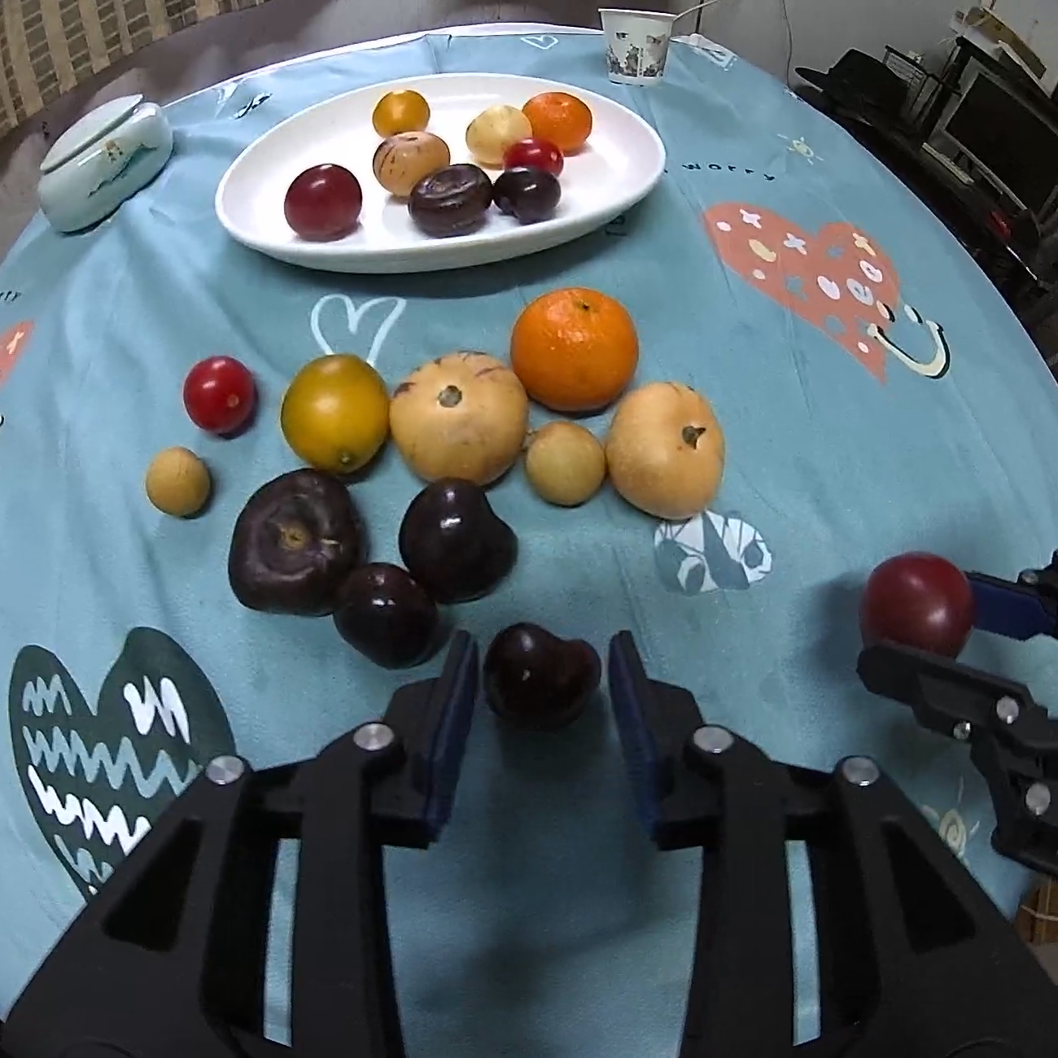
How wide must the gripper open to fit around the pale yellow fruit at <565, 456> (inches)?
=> 1.0 inches
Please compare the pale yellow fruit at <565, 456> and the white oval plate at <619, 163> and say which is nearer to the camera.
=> the pale yellow fruit
